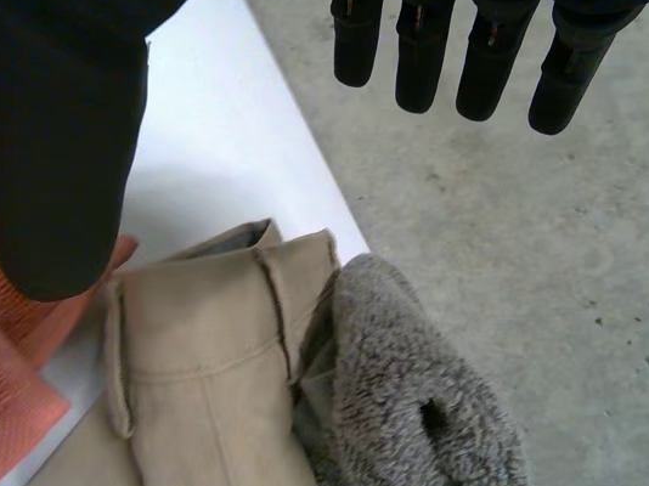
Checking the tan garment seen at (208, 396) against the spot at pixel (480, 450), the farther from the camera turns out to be the tan garment seen at (208, 396).
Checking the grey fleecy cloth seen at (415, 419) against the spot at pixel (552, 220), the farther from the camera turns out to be the spot at pixel (552, 220).
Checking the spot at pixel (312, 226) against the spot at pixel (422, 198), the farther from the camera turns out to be the spot at pixel (422, 198).
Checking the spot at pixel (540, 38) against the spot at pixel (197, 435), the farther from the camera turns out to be the spot at pixel (540, 38).
